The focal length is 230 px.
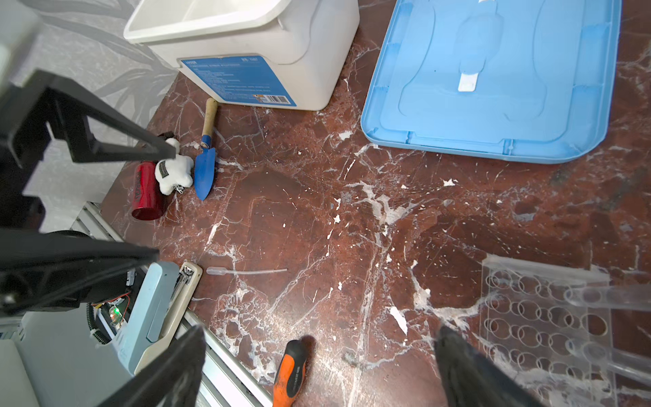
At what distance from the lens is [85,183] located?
1.935ft

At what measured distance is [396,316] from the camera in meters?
0.25

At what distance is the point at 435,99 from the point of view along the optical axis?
11.98 inches

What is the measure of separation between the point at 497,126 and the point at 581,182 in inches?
3.60

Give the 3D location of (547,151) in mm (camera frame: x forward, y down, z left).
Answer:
(240, -53, -242)

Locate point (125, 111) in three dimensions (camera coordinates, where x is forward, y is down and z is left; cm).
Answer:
(60.7, -23.4, 50.7)

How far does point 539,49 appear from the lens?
0.27 meters

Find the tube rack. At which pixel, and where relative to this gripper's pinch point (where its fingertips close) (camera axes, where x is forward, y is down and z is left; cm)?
(543, 324), offset (11.2, 5.0, -20.5)

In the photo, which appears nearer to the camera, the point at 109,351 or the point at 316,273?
the point at 316,273

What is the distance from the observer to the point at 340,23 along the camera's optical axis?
34.0 cm

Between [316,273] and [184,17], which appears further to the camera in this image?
[184,17]

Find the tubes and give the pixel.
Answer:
(606, 297)

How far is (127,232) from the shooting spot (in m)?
0.49

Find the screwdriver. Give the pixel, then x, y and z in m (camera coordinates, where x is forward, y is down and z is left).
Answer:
[291, 370], at (0.253, 0.170, 0.028)

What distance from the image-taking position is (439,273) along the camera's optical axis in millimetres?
251

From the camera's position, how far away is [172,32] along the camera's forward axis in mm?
295

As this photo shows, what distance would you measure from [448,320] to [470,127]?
20.9 cm

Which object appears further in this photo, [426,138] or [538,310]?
[426,138]

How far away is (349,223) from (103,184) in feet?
2.29

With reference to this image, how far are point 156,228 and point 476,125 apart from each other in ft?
1.84
